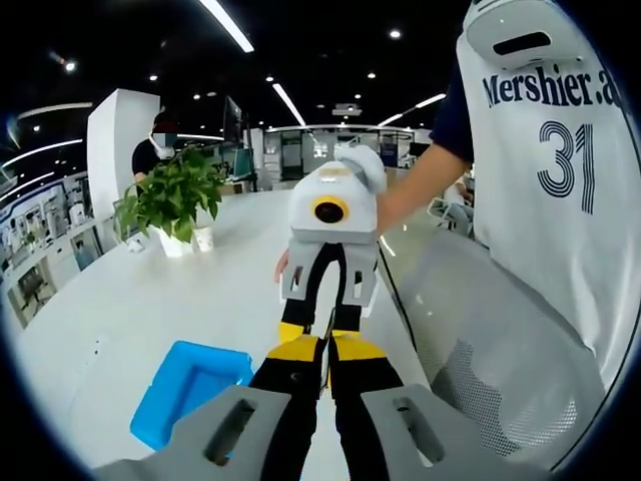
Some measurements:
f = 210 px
[request] How far from the camera would you say point (290, 124) is, in millimeters?
[reply] 4798
[request] Find the distance between point (188, 308) and point (290, 124). (in millimeters)
[reply] 5468
[request] Give an estimate of the distance between point (161, 326) and point (324, 413). (in millimeters)
[reply] 336
[request] How far does point (188, 308) lie from the point of view of this shot, in millimeters?
[reply] 359
[request] How far apart, point to point, are point (404, 365) and point (271, 287), in millimeters?
[reply] 309
